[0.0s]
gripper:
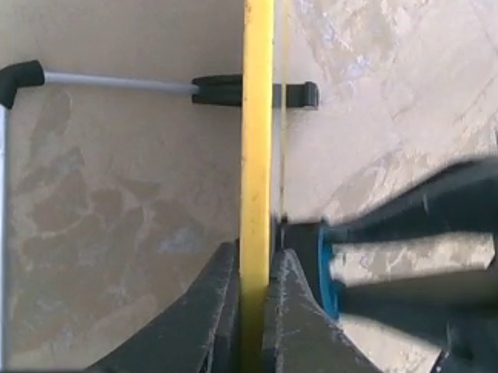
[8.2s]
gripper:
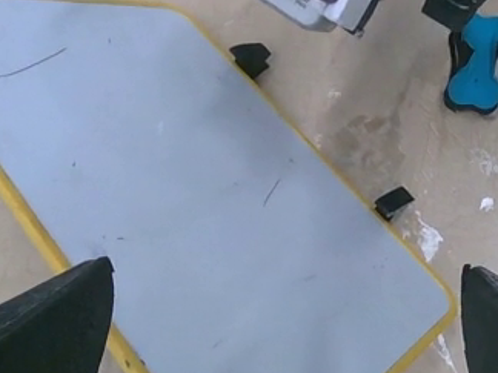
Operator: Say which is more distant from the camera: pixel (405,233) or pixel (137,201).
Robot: pixel (405,233)
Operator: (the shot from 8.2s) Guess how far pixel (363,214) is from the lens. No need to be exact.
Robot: 374 millimeters
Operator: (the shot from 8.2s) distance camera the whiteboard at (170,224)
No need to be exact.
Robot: 282 millimeters
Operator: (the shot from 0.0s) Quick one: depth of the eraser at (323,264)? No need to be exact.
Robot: 220 millimeters
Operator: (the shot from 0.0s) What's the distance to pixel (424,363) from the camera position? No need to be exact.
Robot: 452 millimeters
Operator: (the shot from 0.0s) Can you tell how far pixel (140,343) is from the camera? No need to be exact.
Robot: 89 millimeters
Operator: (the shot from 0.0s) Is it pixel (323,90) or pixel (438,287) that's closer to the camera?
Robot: pixel (438,287)
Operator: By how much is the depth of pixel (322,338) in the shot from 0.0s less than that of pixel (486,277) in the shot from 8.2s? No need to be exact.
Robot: 39 millimeters
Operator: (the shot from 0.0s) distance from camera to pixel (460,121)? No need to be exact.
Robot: 458 millimeters
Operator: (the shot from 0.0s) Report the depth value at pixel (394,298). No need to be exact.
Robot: 211 millimeters
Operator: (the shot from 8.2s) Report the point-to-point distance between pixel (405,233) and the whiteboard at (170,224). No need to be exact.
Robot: 182 millimeters
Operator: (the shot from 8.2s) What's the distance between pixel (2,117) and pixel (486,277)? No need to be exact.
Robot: 225 millimeters
